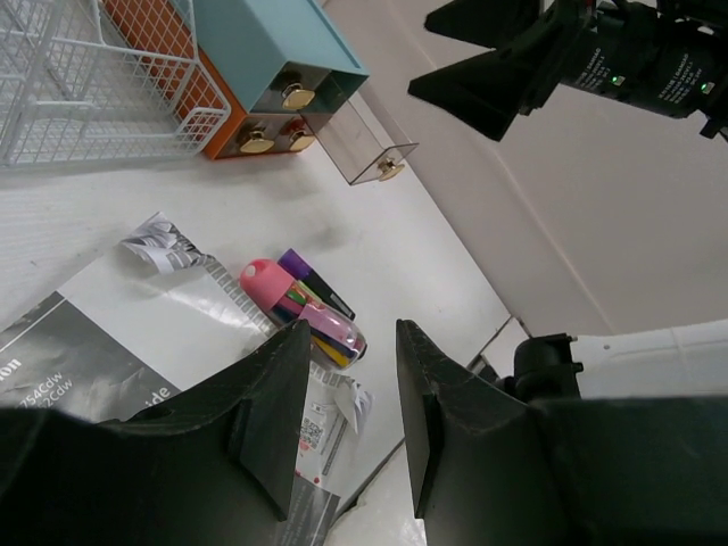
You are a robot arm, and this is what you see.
What's the depth to the spot at pixel column 678, row 464? Answer in a sentence.
The distance from the camera to the spot at pixel column 678, row 464 is 3.1 cm.
Give me the range from the camera to the spot at pixel column 642, row 97. Answer in a sentence.
From where the picture was taken, the spot at pixel column 642, row 97 is about 31.6 cm away.
What distance separates the spot at pixel column 240, row 19 from the camera? Answer in a sentence.
The distance from the camera to the spot at pixel column 240, row 19 is 40.9 cm.
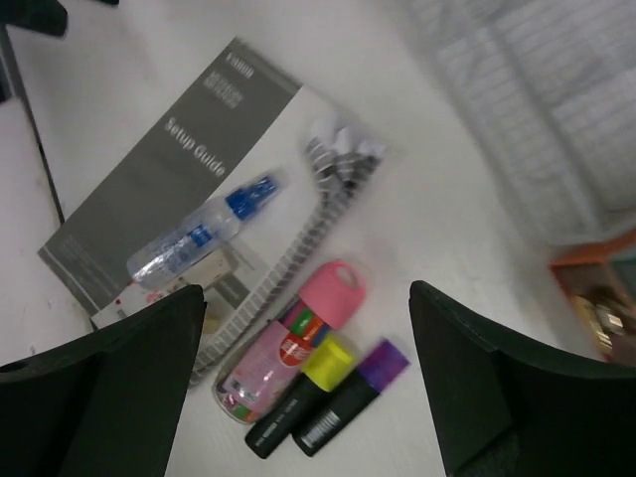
What's the depth to the spot at pixel column 349, row 20? Answer in a sentence.
The distance from the camera to the spot at pixel column 349, row 20 is 34.2 cm.
Give me the range from the camera to the spot at pixel column 472, row 46. Answer in a sentence.
From where the picture was taken, the spot at pixel column 472, row 46 is about 32.6 cm away.
What distance separates the spot at pixel column 286, row 348 from the camera? Answer in a sentence.
The distance from the camera to the spot at pixel column 286, row 348 is 27.5 cm.
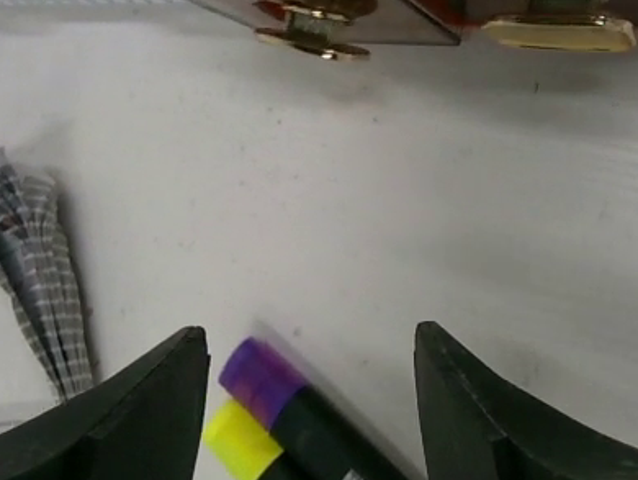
What's the depth to the spot at pixel column 555, row 192? Answer in a sentence.
The distance from the camera to the spot at pixel column 555, row 192 is 21.2 cm.
Give me the range from the camera to the spot at pixel column 126, row 472. Answer in a sentence.
From where the picture was taken, the spot at pixel column 126, row 472 is about 8.9 cm away.
What distance separates the spot at pixel column 7, row 133 from the camera? Answer in a sentence.
The distance from the camera to the spot at pixel column 7, row 133 is 37.3 cm.
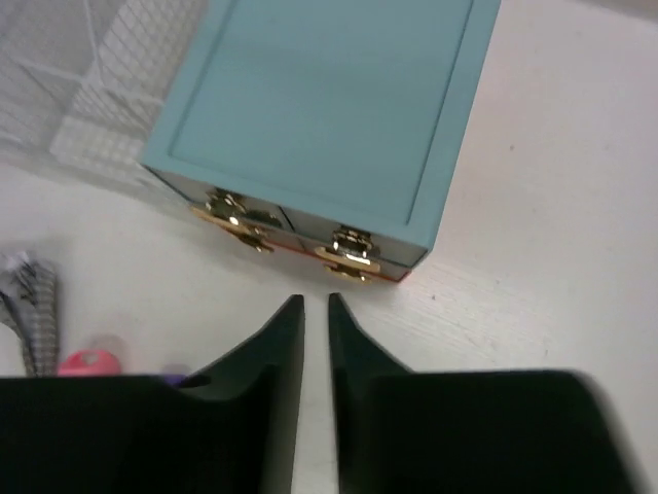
What's the depth to the spot at pixel column 320, row 191? Answer in a sentence.
The distance from the camera to the spot at pixel column 320, row 191 is 21.0 cm.
Give me the range from the camera to the spot at pixel column 594, row 189. Answer in a sentence.
From where the picture was taken, the spot at pixel column 594, row 189 is about 35.1 cm away.
What distance separates the spot at pixel column 364, row 51 from the camera? Answer in a sentence.
The distance from the camera to the spot at pixel column 364, row 51 is 22.6 cm.
